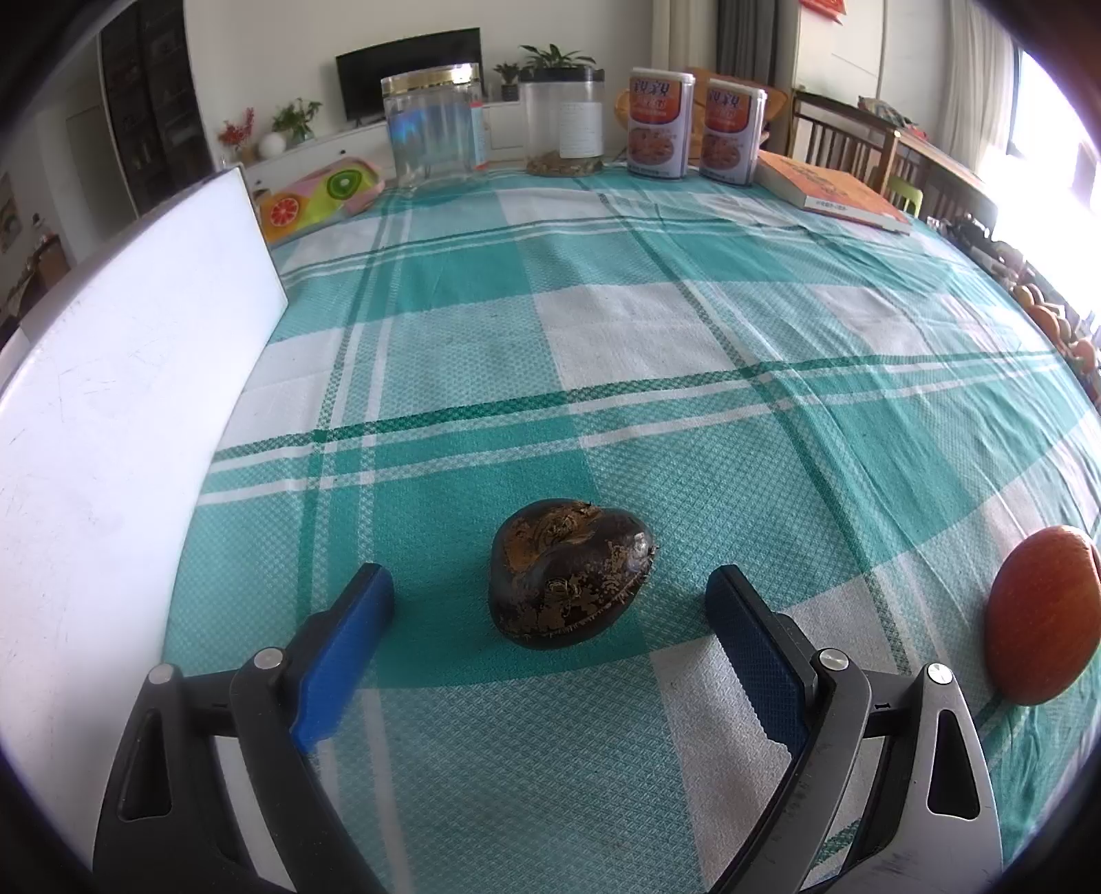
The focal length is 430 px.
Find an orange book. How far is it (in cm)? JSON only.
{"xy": [812, 188], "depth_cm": 32.4}
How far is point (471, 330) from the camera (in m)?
0.192
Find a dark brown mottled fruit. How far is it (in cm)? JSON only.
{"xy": [568, 563], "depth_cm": 9.2}
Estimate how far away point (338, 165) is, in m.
0.310
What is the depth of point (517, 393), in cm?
16.5
